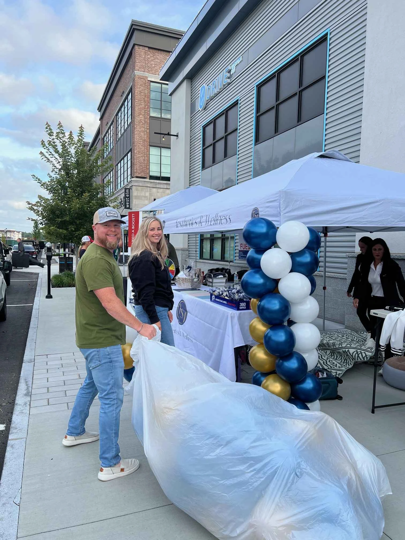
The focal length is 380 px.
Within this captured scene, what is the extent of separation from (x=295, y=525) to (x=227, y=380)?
1016mm

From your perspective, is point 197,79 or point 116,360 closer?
point 116,360

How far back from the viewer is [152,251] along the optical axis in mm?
3479

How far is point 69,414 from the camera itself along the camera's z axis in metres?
3.80

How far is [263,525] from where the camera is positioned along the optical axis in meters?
1.90

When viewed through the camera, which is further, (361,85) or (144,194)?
(144,194)

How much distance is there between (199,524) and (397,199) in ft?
10.5

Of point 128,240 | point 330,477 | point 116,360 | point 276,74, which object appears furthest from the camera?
point 276,74

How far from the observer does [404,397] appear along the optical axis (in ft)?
14.3

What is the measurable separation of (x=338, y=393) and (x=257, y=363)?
4.99 ft

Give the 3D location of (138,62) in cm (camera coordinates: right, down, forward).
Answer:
(-476, -1550, 2838)

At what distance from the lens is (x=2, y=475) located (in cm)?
281

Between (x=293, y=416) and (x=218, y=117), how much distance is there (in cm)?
1360

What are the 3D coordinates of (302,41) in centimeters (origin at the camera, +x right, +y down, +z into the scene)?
(247, -561, 936)

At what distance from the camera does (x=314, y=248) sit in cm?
365

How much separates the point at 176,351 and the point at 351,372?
3.42 m

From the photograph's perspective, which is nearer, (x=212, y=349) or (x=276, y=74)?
(x=212, y=349)

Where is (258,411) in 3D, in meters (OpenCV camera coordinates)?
(0.34, 0.86, 2.29)

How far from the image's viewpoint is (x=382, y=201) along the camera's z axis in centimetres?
357

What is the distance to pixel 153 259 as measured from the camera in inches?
135

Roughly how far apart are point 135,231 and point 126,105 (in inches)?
1100

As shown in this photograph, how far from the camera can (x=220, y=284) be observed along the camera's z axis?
5.47m

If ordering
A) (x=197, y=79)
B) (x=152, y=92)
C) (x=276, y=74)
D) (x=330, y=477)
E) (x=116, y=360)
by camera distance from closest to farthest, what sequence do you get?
(x=330, y=477)
(x=116, y=360)
(x=276, y=74)
(x=197, y=79)
(x=152, y=92)
